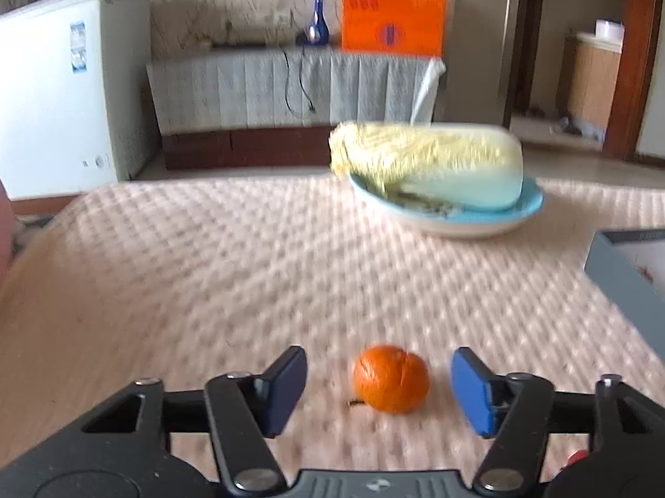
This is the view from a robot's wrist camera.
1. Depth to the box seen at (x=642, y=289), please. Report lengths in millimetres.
The depth is 271 millimetres.
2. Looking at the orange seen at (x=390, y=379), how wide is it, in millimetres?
43 millimetres or so.
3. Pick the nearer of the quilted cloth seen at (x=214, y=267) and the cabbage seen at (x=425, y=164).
Should be the quilted cloth.
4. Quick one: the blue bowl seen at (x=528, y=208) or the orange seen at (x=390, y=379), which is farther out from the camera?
The blue bowl is deeper.
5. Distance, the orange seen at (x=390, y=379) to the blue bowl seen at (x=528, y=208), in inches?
Approximately 10.2 inches.
